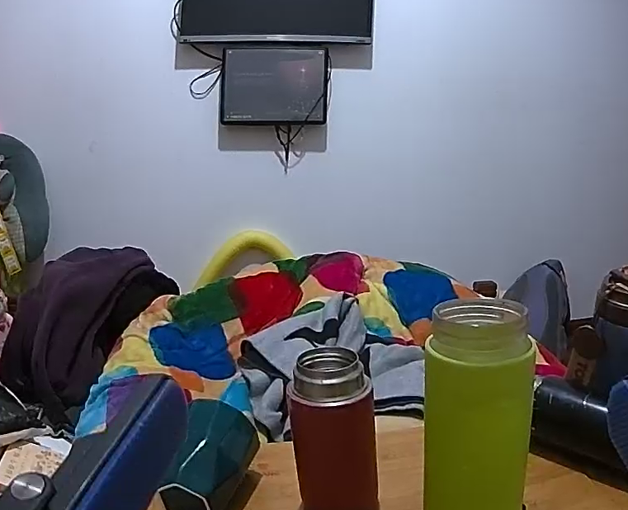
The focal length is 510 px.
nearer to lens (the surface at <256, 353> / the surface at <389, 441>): the surface at <389, 441>
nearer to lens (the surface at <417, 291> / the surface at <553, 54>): the surface at <417, 291>
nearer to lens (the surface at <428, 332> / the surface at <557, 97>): the surface at <428, 332>
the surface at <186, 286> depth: 2062 mm
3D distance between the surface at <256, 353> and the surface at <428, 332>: 384 mm
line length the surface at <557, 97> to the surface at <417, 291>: 1466 mm
